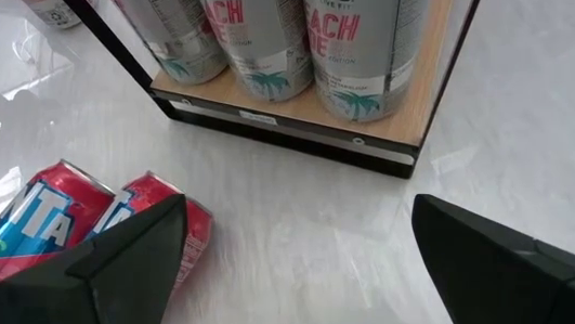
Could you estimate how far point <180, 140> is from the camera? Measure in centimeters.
about 29.1 centimetres
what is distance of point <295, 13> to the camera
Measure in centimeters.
about 17.2 centimetres
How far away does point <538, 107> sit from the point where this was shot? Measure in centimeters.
about 25.1 centimetres
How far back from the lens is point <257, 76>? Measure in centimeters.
about 20.9 centimetres
